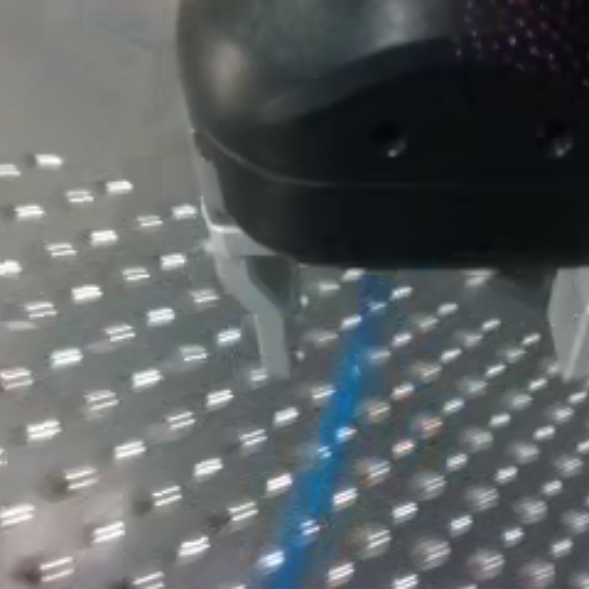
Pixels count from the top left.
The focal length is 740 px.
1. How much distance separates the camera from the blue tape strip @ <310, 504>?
About 0.200 meters from the camera.
